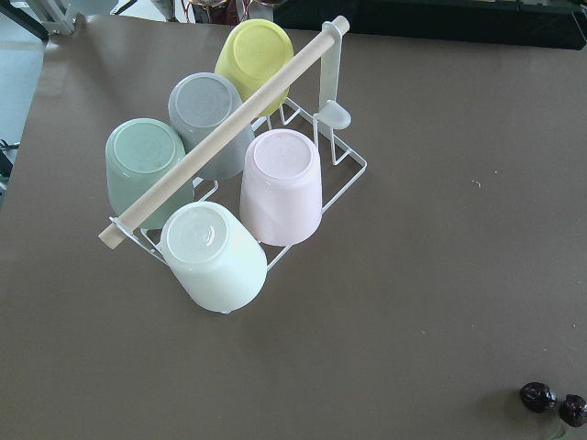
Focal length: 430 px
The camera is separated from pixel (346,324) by forty-four centimetres.
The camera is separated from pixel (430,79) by fifty-two centimetres.
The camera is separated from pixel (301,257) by forty-six centimetres.
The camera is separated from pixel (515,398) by forty-two centimetres.
